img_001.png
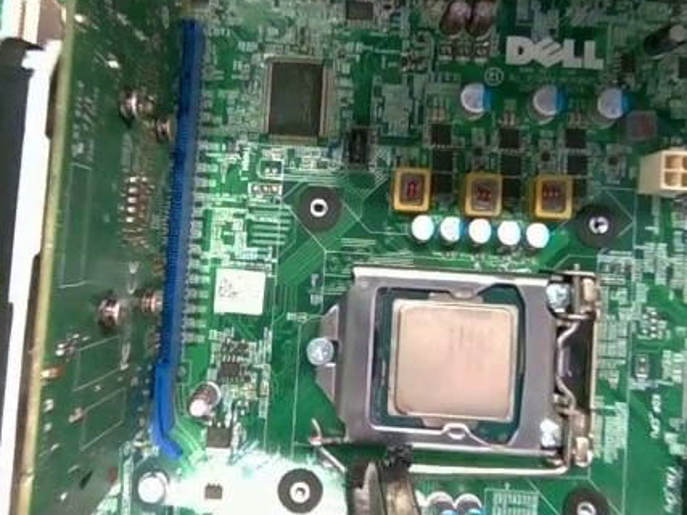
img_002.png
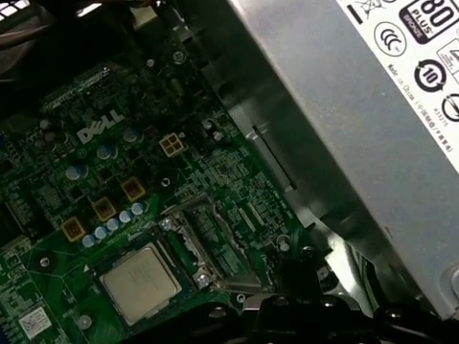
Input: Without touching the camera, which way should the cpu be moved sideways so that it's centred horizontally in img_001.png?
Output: left
